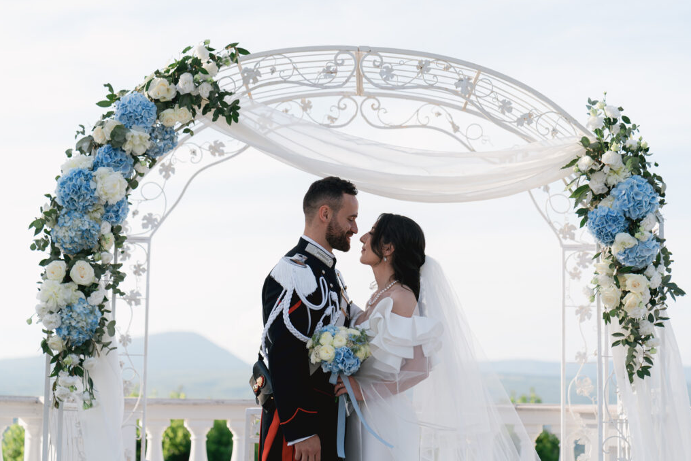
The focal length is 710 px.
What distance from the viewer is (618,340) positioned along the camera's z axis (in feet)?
13.3

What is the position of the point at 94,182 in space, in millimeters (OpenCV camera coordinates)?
(-1287, -246, 3663)

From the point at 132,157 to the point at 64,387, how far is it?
125 centimetres

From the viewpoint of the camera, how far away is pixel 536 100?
176 inches

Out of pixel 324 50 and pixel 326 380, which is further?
pixel 324 50

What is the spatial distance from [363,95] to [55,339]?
90.2 inches

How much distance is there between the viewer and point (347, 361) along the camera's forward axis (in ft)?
10.0

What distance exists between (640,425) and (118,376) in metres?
2.88

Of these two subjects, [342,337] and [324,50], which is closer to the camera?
[342,337]

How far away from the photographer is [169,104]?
389 cm

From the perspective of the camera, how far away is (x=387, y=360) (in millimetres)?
3179

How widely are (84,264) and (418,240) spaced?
1.69 meters

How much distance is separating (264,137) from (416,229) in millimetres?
1104

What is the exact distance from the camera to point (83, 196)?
363cm

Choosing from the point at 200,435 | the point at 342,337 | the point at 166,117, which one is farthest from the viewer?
the point at 200,435

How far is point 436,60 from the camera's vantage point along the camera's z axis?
4.42 metres

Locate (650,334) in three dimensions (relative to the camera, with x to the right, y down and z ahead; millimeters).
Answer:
(1718, 588, 4014)

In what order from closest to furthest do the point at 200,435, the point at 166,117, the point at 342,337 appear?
1. the point at 342,337
2. the point at 166,117
3. the point at 200,435

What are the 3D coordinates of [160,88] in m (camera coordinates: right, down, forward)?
(-0.99, -0.76, 3.80)

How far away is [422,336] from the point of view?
127 inches

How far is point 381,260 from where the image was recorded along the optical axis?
3492 millimetres

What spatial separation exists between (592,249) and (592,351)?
0.69 meters

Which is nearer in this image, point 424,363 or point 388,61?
point 424,363
